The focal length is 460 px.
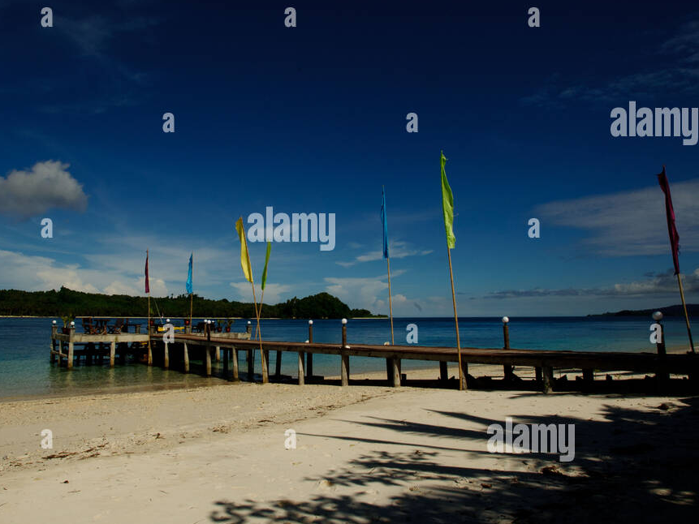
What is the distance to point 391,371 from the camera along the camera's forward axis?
67.9ft

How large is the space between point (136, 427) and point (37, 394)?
1245 cm

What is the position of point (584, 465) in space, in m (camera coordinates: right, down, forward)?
(3.41, 3.04, 7.30)

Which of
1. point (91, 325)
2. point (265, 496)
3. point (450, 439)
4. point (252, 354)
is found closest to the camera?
point (265, 496)

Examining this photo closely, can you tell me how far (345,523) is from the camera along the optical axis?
511 centimetres

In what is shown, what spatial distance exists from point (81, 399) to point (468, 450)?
1750 cm

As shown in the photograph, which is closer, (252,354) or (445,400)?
(445,400)

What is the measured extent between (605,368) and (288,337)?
66587mm

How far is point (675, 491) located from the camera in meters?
5.94

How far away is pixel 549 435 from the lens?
915cm

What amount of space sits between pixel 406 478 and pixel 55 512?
473 centimetres

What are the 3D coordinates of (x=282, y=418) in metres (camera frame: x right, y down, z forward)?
(-2.07, 4.74, 13.64)

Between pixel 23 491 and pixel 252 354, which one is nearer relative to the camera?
pixel 23 491

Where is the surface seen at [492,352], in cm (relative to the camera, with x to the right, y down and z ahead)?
(524, 346, 1817)

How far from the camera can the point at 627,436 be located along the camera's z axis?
892 centimetres

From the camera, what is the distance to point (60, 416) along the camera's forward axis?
14.6 metres

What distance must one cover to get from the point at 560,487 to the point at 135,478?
20.1 feet

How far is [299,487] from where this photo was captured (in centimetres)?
635

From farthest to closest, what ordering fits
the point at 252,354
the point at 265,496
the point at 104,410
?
the point at 252,354
the point at 104,410
the point at 265,496

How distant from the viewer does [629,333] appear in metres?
86.0

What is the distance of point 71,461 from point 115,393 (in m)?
14.8

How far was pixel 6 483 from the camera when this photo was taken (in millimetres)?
6764

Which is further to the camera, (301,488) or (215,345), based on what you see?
(215,345)
